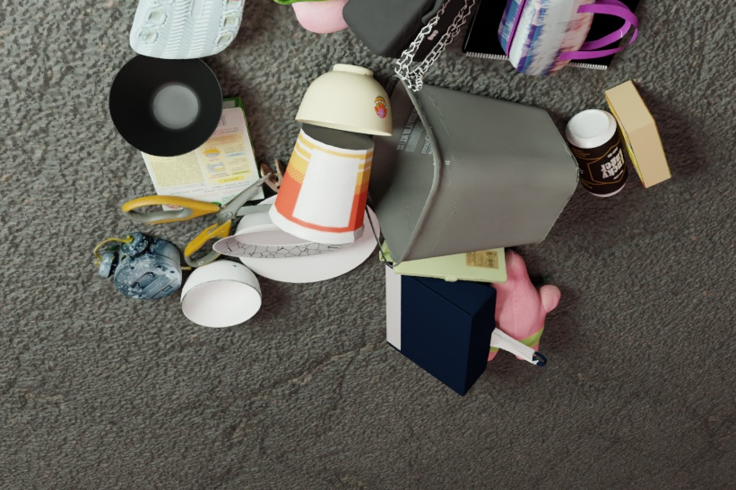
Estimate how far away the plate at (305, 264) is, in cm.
120.4
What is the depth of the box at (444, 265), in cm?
128.4
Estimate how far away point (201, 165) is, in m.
1.034
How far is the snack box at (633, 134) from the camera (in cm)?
116.2
